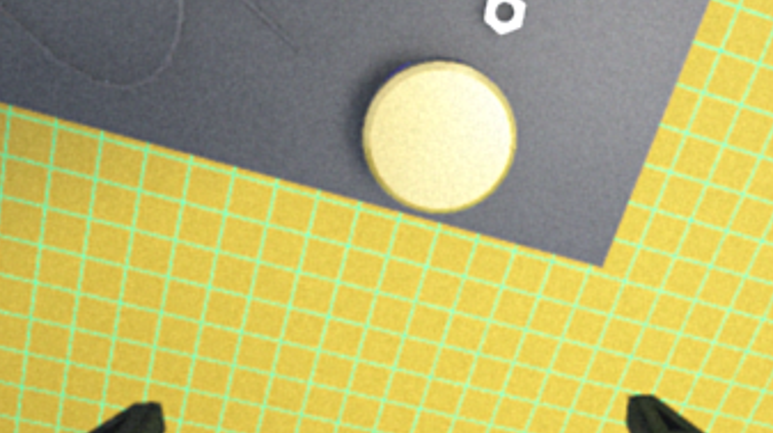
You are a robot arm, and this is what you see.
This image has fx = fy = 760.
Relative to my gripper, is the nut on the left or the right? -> right
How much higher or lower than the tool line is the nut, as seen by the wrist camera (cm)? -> up: 4.3
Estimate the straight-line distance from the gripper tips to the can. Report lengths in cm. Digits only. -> 29.2
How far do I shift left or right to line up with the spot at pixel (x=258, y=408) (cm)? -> left: 11.9
